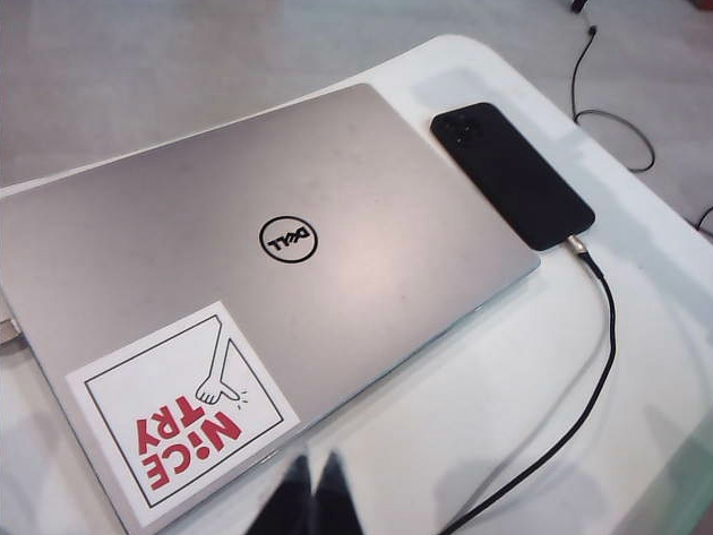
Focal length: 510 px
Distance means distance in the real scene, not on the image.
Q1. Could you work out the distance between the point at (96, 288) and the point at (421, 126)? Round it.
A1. 31cm

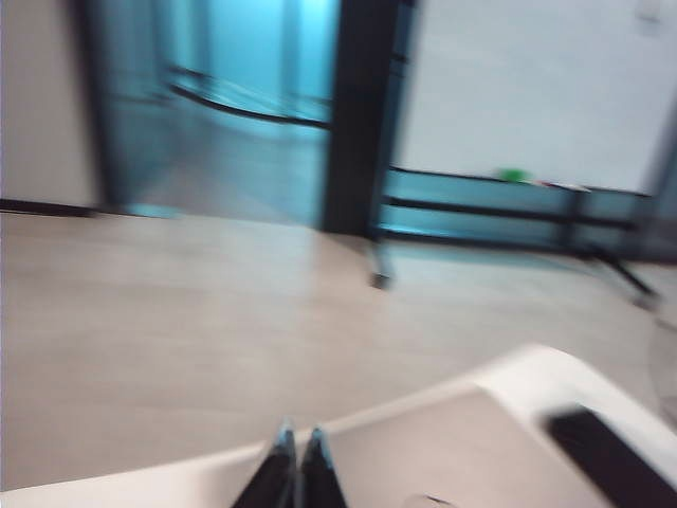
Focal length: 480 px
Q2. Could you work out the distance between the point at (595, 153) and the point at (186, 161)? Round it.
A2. 240cm

